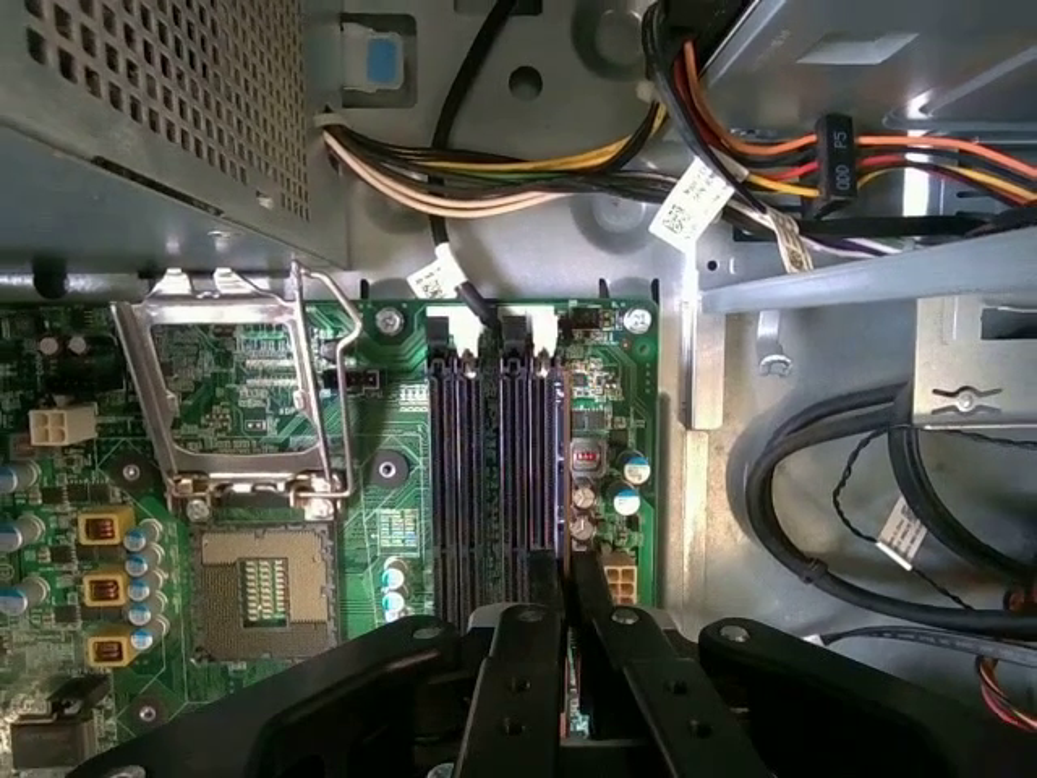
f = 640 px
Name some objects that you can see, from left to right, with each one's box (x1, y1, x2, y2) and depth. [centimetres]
green motherboard: [0, 300, 659, 775], 19.0 cm
perforated metal power supply: [0, 0, 344, 264], 8.7 cm
multicolored wire bundle: [318, 0, 1037, 232], 17.7 cm
black coiled cable: [745, 387, 1037, 640], 20.0 cm
multicolored wire bundle: [975, 592, 1037, 734], 19.5 cm

